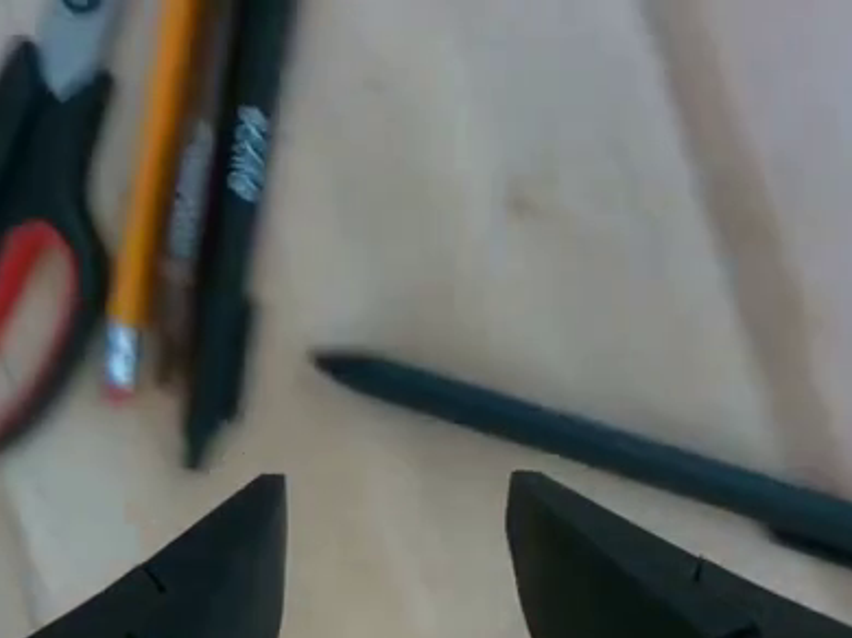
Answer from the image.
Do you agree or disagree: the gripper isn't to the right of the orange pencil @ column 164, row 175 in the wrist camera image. disagree
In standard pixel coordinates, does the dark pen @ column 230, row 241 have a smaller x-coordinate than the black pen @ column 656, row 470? yes
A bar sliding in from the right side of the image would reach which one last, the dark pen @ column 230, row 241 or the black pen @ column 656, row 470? the dark pen
